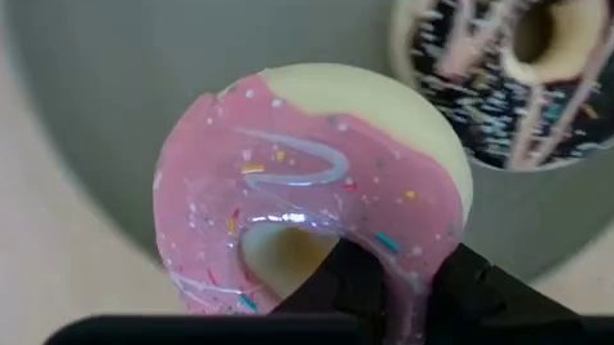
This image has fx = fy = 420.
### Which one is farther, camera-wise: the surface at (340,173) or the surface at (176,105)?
surface at (176,105)

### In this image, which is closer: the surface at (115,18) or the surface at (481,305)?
surface at (481,305)

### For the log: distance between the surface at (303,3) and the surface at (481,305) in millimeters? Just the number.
114

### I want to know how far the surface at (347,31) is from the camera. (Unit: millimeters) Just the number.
142

